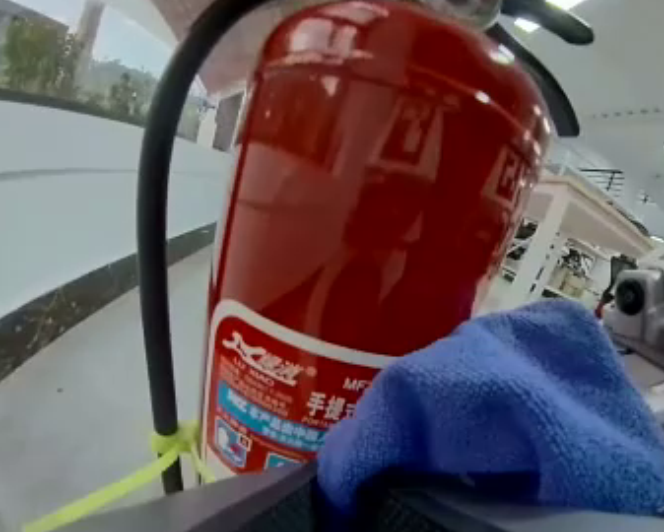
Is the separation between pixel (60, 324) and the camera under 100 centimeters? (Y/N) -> Y
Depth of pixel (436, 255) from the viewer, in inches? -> ~3.5 inches
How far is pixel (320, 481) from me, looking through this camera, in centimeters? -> ~7.9 centimeters
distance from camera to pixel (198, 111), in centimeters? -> ~143.9 centimeters
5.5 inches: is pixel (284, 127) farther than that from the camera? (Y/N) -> N
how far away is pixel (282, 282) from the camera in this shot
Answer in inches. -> ~3.7 inches
